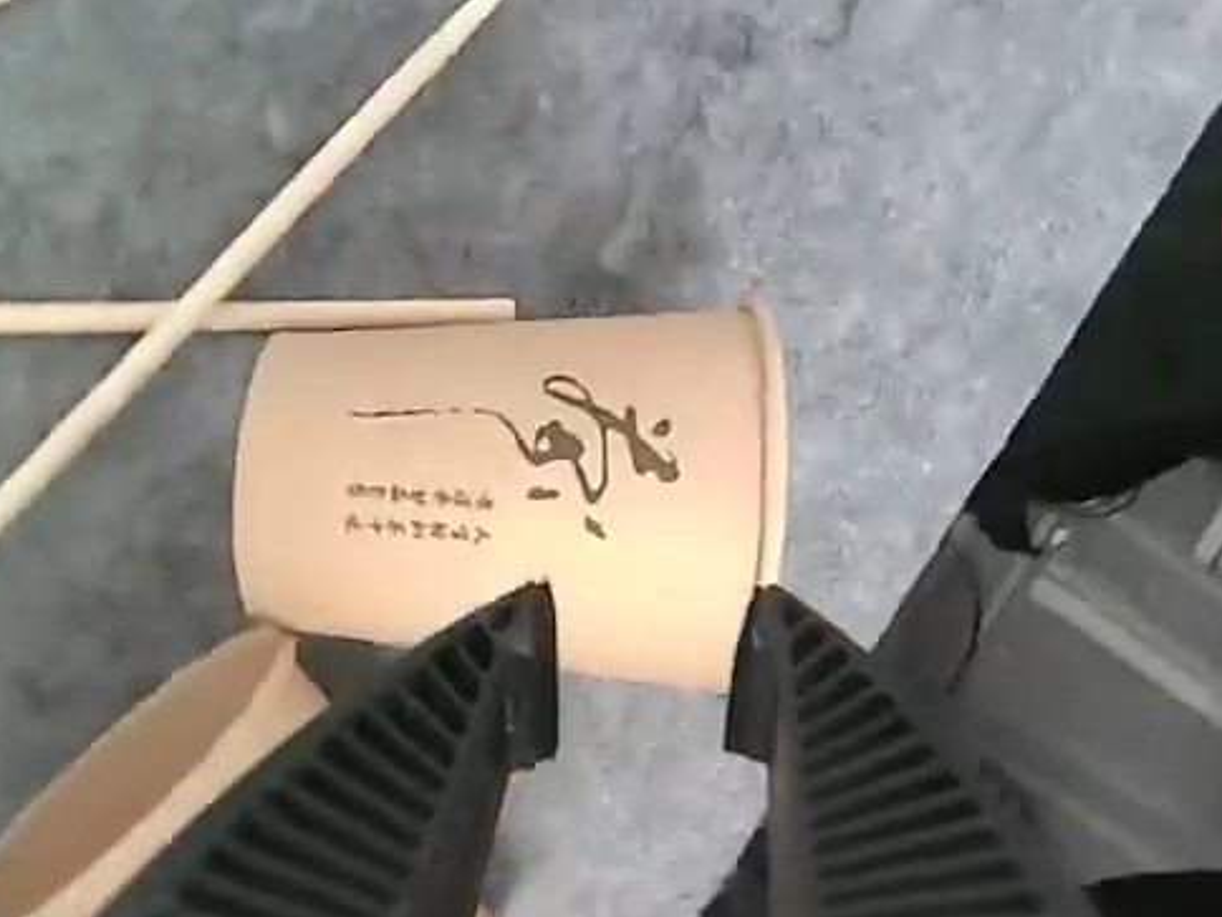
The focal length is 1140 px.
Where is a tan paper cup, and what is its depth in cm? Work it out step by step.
Pixel: (422, 471)
Opposite edges: (235, 472), (783, 500)
Apparent size = √((783 − 235)² + (500 − 472)²) = 549 px
True size ≈ 9.0 cm
Distance from the camera = focal length × true size / apparent size = 1140 × 9.0 / 549 = 18.7 cm
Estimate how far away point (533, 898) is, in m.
0.243
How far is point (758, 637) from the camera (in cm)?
12.2
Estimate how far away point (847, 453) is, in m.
0.256
